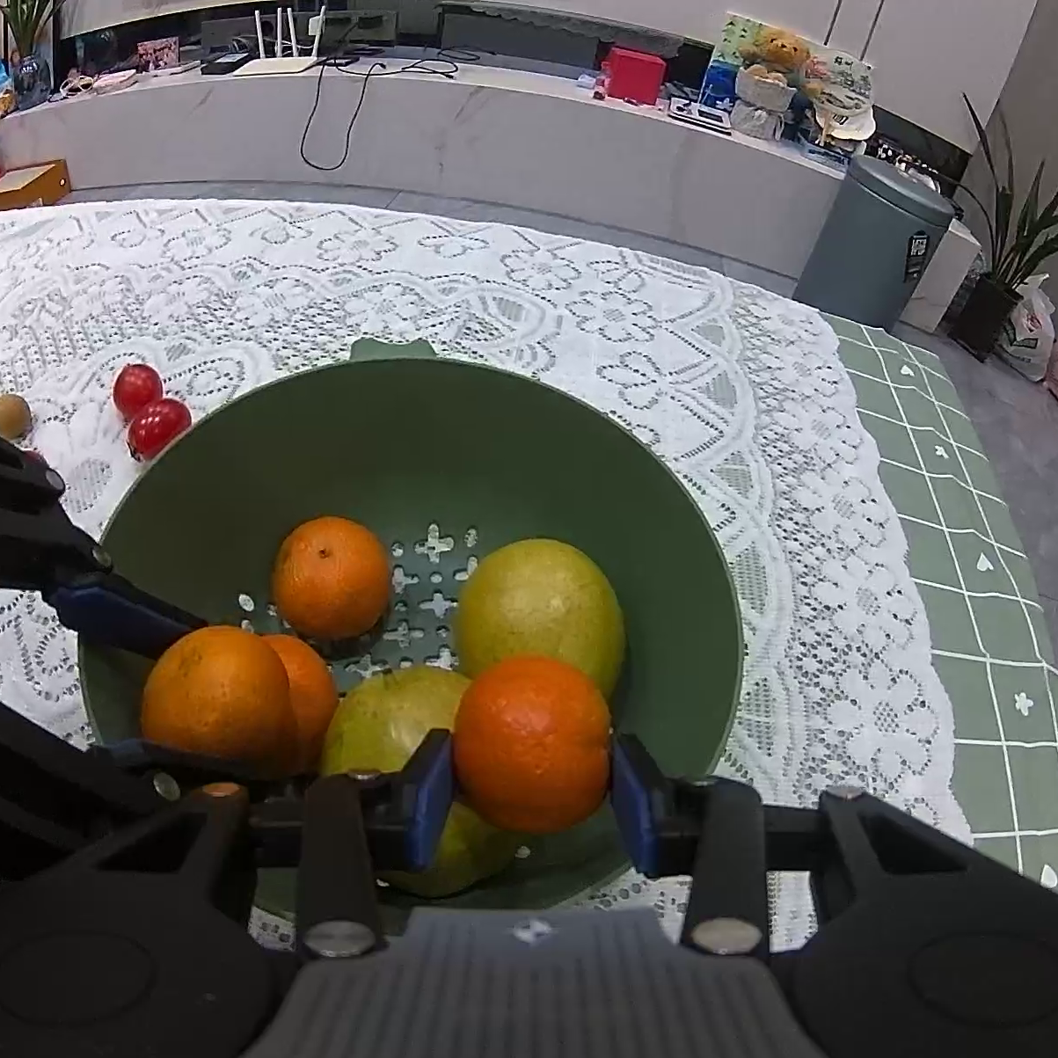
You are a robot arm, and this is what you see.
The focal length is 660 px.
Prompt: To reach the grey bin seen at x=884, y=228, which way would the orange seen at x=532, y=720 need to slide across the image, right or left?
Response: Right

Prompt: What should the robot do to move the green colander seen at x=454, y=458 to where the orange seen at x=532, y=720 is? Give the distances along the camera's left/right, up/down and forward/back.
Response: Right by 1.3 in, then down by 3.1 in, then back by 5.1 in

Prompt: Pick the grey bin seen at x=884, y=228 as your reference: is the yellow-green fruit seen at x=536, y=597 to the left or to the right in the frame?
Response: Left

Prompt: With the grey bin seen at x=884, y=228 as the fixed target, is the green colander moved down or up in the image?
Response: Up

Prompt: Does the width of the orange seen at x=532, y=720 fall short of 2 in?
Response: Yes

